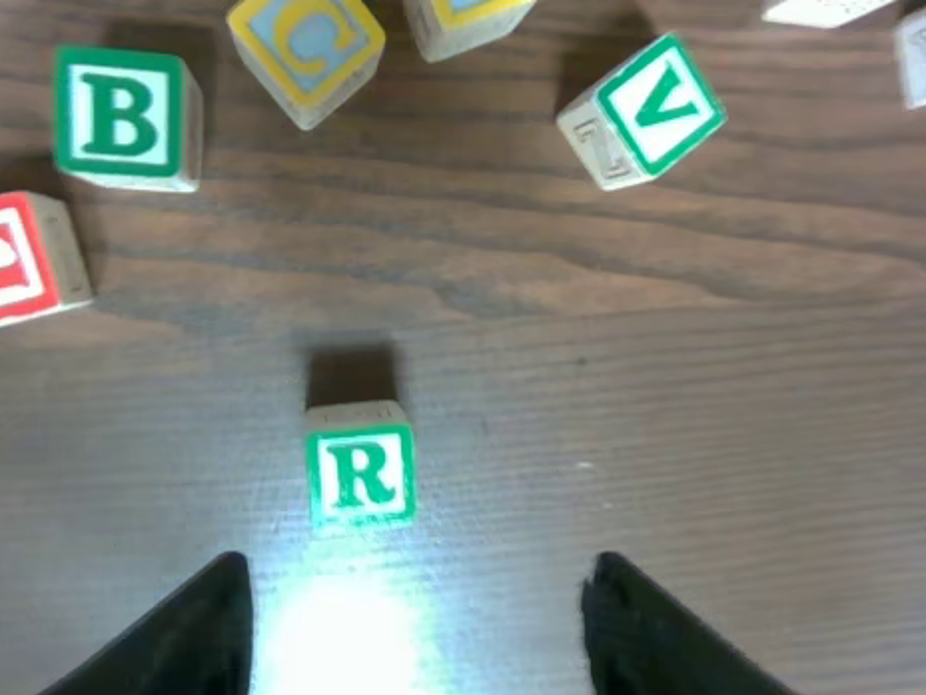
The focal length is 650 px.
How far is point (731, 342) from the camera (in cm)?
22.7
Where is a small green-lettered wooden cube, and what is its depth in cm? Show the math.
Pixel: (358, 432)
Edge pixels: (360, 404), (360, 526)
Apparent span = 526 − 404 = 122 px
Real span ≈ 3.6 cm
Distance = focal length × real span / apparent span = 650 × 3.6 / 122 = 19.2 cm
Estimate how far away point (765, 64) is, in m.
0.214
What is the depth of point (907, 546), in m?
0.250
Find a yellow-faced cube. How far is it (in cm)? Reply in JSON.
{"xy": [310, 40], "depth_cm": 16.4}
